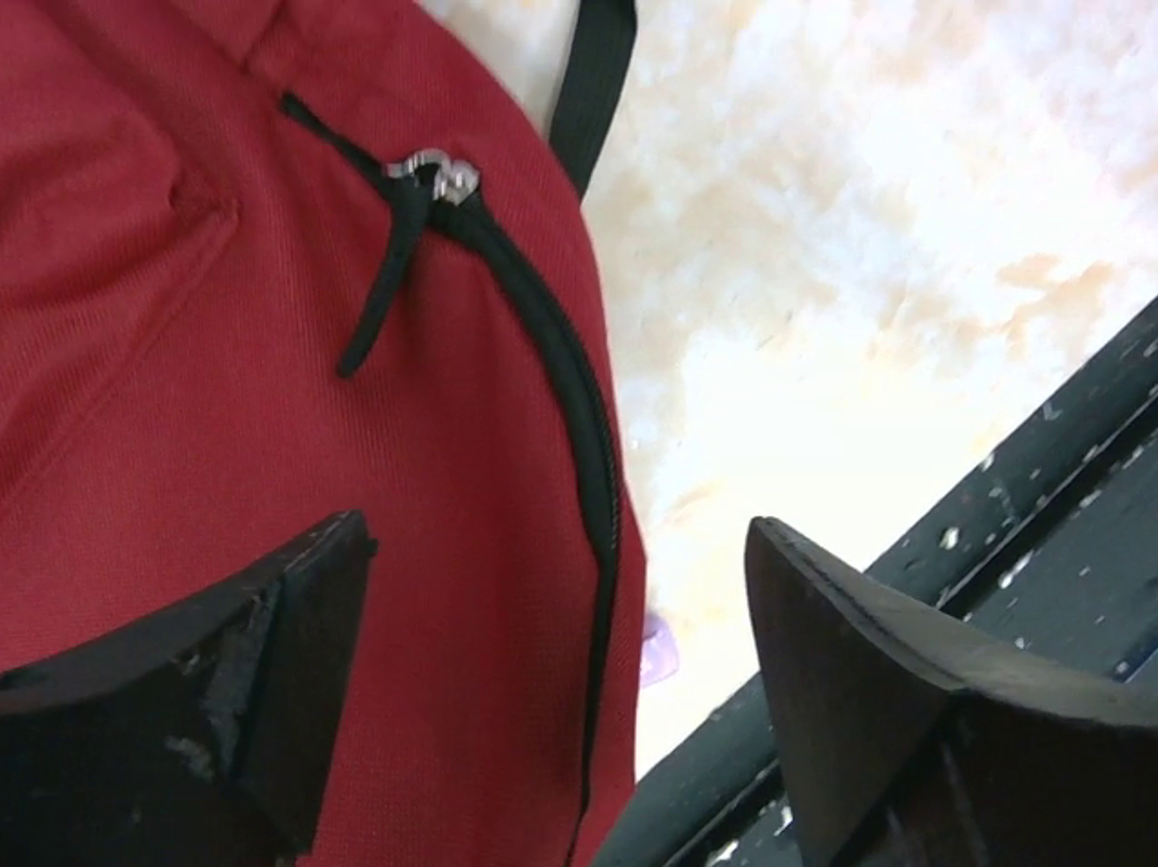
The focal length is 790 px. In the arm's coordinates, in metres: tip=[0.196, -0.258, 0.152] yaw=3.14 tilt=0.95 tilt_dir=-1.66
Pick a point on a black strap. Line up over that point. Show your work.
Black strap: at (588, 99)
Spot straight below the gripper: (508, 519)
Offset right in the image: about 0.029 m
Offset up in the image: about 0.155 m
Image right, in the arm's axes = (cos(yaw), sin(yaw)) = (cos(3.14), sin(3.14)) = (-1.000, 0.002)
Image up, in the arm's axes = (-sin(yaw), cos(yaw)) = (-0.002, -1.000)
Move = offset right * image right + offset up * image up = 0.029 * (-1.000, 0.002) + 0.155 * (-0.002, -1.000) = (-0.029, -0.155) m
Target = tip + move = (0.196, -0.258) + (-0.029, -0.155) = (0.167, -0.413) m
Distance to move = sqrt((-0.029)^2 + (-0.155)^2) = 0.158 m
Lined up already (within 0.02 m)? 0.158 >= 0.02, so no
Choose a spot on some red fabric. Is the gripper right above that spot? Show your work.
Red fabric: at (69, 262)
Spot straight below the gripper: (508, 519)
Offset right in the image: about -0.105 m
Offset up in the image: about 0.061 m
Image right, in the arm's axes = (cos(yaw), sin(yaw)) = (cos(3.14), sin(3.14)) = (-1.000, 0.002)
Image up, in the arm's axes = (-sin(yaw), cos(yaw)) = (-0.002, -1.000)
Move = offset right * image right + offset up * image up = -0.105 * (-1.000, 0.002) + 0.061 * (-0.002, -1.000) = (0.105, -0.061) m
Target = tip + move = (0.196, -0.258) + (0.105, -0.061) = (0.301, -0.319) m
Distance to move = sqrt(0.105^2 + (-0.061)^2) = 0.121 m
Lined up (within 0.02 m)? 0.121 >= 0.02, so no
